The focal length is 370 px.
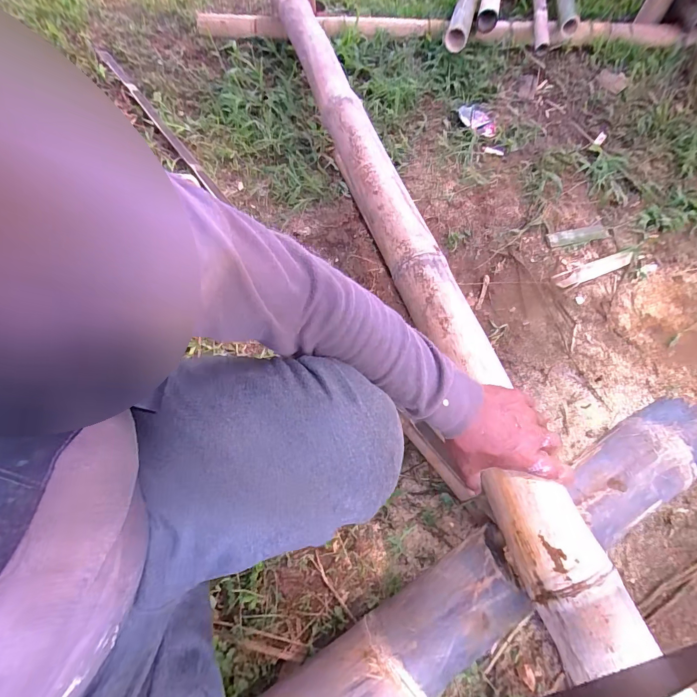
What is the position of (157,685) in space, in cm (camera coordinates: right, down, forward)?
(-17.8, 31.5, 34.5)

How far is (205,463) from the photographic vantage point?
0.284 metres

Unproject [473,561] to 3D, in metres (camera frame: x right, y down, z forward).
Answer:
(0.148, 0.251, 0.435)

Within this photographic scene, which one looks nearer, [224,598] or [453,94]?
[224,598]

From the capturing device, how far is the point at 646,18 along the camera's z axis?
1322mm

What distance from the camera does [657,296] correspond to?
781 mm

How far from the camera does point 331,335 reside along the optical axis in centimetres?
32.7

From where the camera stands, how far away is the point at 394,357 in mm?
351

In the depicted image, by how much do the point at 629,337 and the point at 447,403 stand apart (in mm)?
588

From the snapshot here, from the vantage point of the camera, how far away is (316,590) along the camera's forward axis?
1.755 feet

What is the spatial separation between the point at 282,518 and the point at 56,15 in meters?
2.005

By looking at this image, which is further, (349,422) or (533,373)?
(533,373)

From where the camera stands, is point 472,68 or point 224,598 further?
point 472,68

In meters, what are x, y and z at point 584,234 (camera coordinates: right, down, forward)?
(0.548, -0.266, 0.858)

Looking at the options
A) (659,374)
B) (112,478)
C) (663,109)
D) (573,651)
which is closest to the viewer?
(112,478)

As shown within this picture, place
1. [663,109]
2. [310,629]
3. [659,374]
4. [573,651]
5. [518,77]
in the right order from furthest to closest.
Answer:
1. [518,77]
2. [663,109]
3. [659,374]
4. [310,629]
5. [573,651]

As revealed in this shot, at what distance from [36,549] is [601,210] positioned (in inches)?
44.48

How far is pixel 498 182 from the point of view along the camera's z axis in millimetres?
928

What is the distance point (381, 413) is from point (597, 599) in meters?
0.270

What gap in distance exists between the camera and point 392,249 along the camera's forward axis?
599 mm

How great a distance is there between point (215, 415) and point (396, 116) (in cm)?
111.0

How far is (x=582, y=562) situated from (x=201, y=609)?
0.409 metres

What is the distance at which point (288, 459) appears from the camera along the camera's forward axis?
0.870 feet
